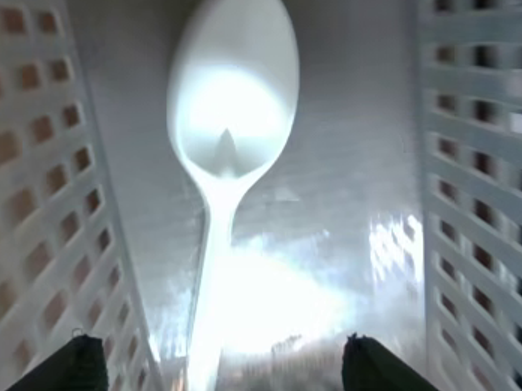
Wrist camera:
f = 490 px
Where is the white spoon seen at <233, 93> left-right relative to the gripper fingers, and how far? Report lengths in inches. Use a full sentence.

I need to move sideways to line up with the white spoon seen at <233, 93>, and the move is 0.2 inches to the right.

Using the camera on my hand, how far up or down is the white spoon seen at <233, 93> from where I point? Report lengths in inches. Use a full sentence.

Measured in the wrist cam image, the white spoon seen at <233, 93>'s vertical distance from the end effector's aim line is 1.4 inches up.

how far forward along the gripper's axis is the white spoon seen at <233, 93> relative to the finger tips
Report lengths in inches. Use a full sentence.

The axial distance from the jaws to the white spoon seen at <233, 93> is 2.7 inches.

